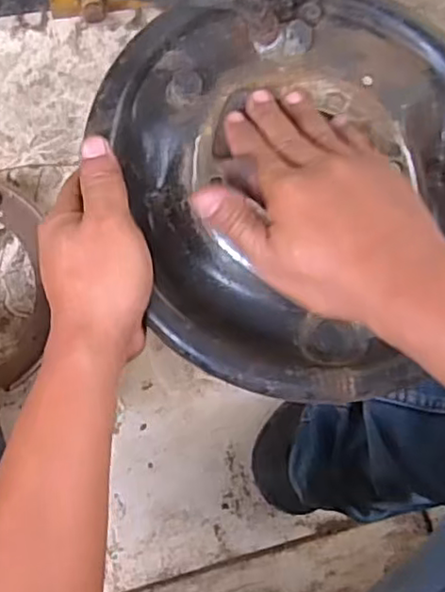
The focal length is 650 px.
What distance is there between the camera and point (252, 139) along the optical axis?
39.8cm

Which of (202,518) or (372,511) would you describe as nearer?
(372,511)

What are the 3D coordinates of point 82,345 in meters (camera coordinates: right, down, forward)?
(-0.072, 0.026, 0.325)

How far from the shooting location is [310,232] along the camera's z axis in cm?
34.1

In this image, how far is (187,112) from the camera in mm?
407

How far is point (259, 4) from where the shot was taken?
389 mm

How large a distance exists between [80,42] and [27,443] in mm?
544

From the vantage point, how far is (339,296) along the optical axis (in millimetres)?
339

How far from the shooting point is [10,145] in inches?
26.98

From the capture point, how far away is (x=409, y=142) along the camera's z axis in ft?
1.461

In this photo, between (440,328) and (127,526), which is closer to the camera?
(440,328)

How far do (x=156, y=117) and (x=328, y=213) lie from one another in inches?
5.24

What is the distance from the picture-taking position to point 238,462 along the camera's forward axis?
0.695m

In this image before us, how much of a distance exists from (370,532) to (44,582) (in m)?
0.520

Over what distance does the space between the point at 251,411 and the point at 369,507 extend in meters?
0.156

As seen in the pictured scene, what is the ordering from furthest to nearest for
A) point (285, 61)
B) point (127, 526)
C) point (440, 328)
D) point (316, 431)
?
point (127, 526), point (316, 431), point (285, 61), point (440, 328)

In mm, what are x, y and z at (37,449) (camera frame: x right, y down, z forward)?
(-87, 72, 293)

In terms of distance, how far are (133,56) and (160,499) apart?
0.457 metres

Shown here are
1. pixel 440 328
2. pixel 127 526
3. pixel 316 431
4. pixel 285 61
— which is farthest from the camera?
pixel 127 526

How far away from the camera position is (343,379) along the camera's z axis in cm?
38.0

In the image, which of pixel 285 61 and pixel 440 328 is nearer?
pixel 440 328

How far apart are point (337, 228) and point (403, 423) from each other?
9.58 inches

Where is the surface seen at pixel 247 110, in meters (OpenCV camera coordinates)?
(0.013, -0.114, 0.408)
